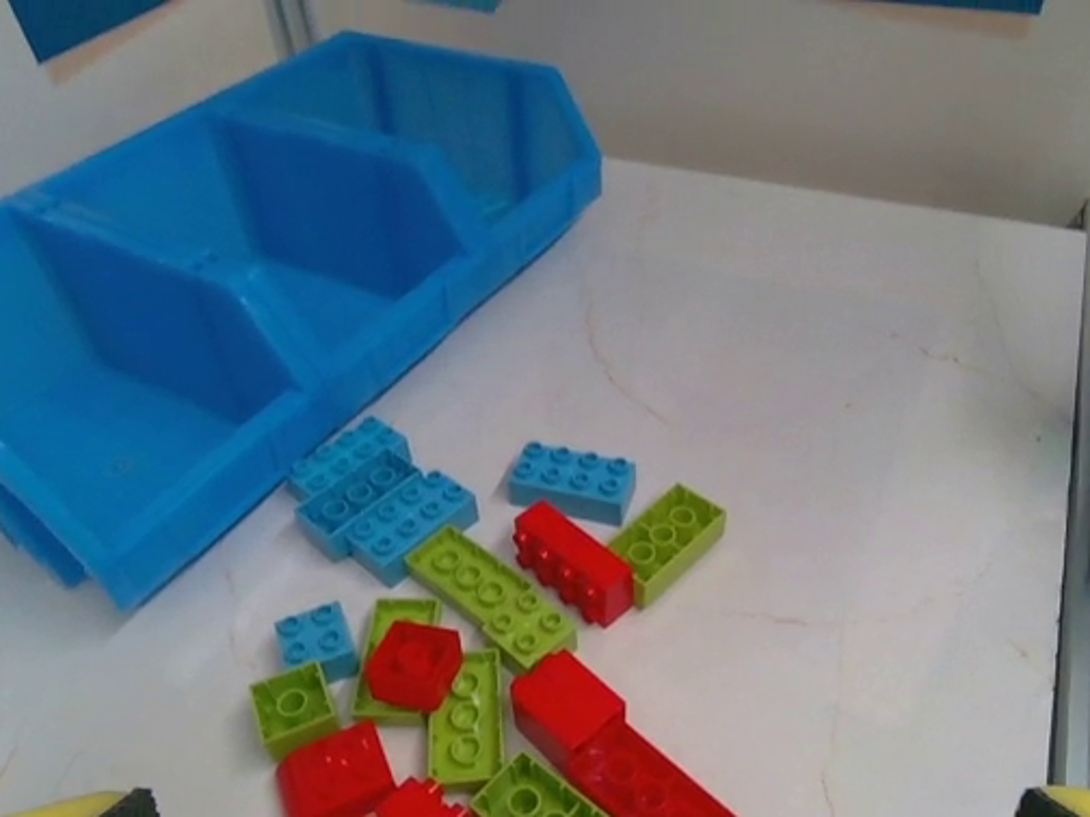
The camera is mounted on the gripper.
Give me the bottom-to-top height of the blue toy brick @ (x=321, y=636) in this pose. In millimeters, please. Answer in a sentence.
It stands 22 mm high.
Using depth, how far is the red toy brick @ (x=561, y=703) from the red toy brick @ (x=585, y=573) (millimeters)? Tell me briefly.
Roughly 68 mm.
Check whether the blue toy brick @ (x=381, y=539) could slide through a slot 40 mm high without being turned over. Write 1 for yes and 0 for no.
1
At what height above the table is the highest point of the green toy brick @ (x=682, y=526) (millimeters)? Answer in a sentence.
Its top is 22 mm up.
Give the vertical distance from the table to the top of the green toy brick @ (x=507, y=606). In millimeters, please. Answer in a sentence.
It reaches 24 mm.
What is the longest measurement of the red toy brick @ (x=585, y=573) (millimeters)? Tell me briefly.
close to 68 mm
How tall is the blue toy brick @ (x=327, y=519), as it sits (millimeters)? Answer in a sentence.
I'd say 21 mm.
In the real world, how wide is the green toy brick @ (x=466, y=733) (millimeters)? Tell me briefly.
About 31 mm.
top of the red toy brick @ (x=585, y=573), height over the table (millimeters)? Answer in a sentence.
It reaches 32 mm.
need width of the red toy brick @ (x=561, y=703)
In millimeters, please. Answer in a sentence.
I'd estimate 38 mm.
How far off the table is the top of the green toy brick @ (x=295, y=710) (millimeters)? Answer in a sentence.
It reaches 24 mm.
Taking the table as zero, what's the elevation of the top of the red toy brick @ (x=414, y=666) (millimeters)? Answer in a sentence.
It reaches 36 mm.
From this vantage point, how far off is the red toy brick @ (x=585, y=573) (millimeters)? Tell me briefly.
Around 396 mm.
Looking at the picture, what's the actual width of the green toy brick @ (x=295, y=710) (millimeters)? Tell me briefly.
The green toy brick @ (x=295, y=710): about 31 mm.
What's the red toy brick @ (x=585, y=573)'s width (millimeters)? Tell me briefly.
Close to 30 mm.
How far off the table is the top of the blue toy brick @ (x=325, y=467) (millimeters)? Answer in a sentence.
It reaches 22 mm.
